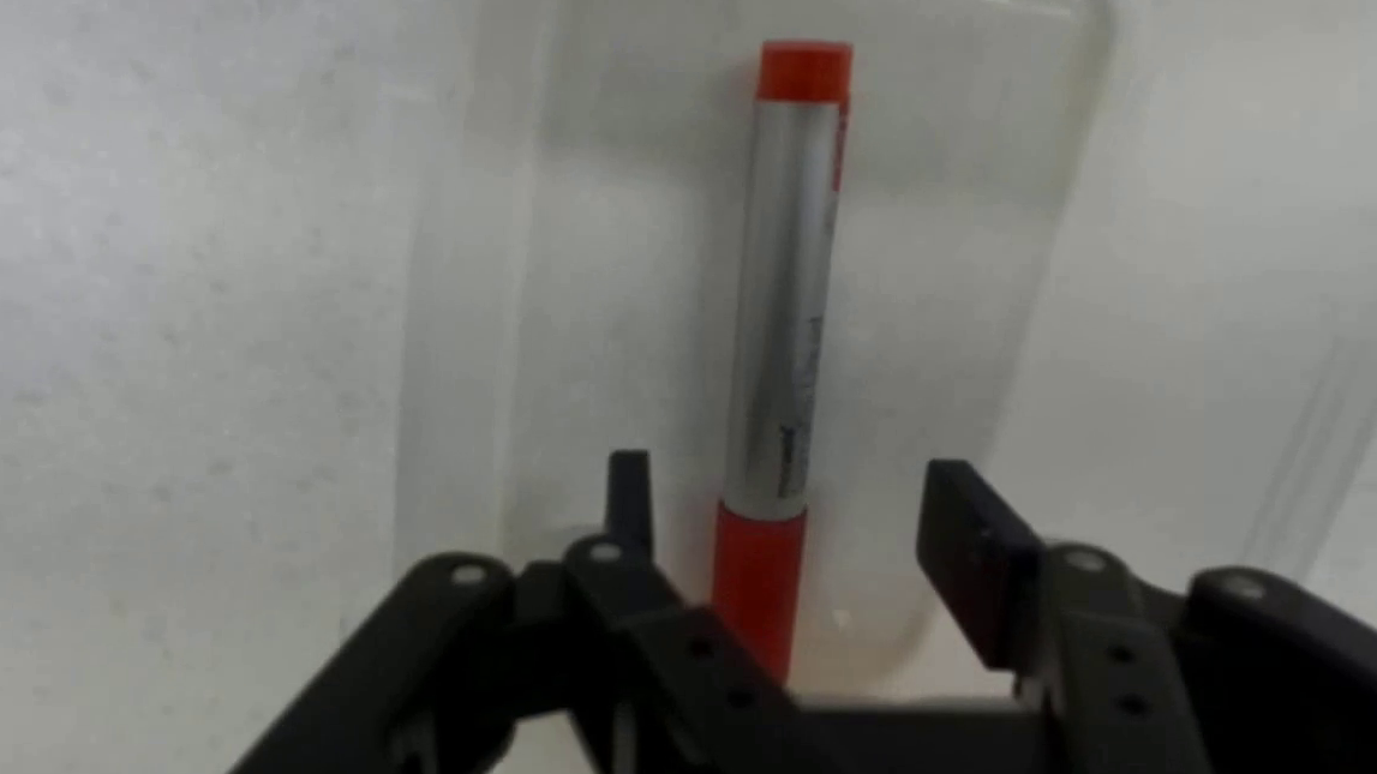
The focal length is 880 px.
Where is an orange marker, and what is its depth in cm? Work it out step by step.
Position in the image: (782, 313)
Opposite edges: (736, 355), (819, 363)
Span in pixels = sqrt((819 - 736)^2 + (363 - 355)^2) = 83 px
True span: about 1.7 cm
Distance = focal length * true span / span in pixels = 880 * 1.7 / 83 = 18.0 cm
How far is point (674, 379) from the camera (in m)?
0.189
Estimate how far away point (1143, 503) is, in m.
0.207
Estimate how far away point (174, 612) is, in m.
0.206
